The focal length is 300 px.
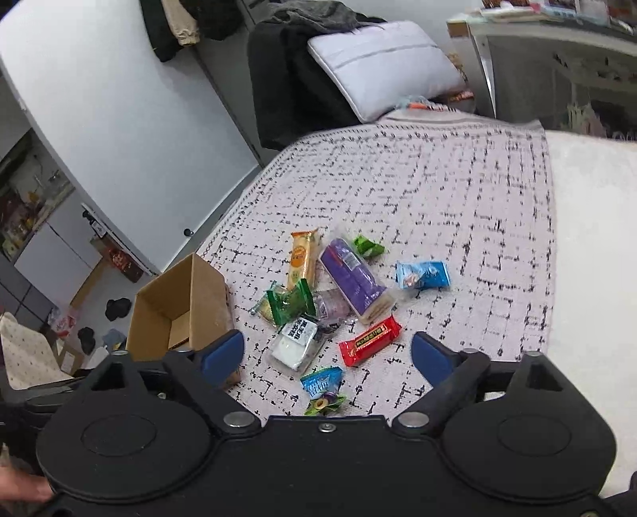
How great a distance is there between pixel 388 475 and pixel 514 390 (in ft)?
0.139

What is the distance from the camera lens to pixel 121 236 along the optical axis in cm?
125.2

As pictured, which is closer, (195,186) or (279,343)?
(279,343)

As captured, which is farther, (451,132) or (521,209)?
(451,132)

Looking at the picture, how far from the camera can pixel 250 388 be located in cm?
35.3

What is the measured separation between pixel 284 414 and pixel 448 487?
30.8cm

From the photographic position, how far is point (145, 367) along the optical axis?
0.077m

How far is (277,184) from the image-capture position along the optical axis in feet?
2.148

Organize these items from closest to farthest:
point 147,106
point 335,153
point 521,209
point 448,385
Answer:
point 448,385 → point 521,209 → point 335,153 → point 147,106

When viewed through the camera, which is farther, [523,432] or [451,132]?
[451,132]

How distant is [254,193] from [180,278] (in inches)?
11.48

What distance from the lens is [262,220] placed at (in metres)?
0.589

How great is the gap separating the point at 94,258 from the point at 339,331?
2581mm

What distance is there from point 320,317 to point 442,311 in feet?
0.459

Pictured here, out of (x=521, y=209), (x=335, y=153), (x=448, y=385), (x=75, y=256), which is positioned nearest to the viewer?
(x=448, y=385)

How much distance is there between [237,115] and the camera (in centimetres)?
154.9

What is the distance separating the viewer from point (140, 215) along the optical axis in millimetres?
1275

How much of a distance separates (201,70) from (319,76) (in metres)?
1.156

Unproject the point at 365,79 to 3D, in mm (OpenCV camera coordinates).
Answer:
(93, -442, 617)

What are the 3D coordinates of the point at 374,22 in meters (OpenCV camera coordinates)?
(0.146, -0.743, 0.687)

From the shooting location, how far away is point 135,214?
125.4 centimetres

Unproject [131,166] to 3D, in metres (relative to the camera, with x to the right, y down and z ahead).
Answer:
(-0.958, -0.473, 1.181)

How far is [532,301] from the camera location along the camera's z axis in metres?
0.266
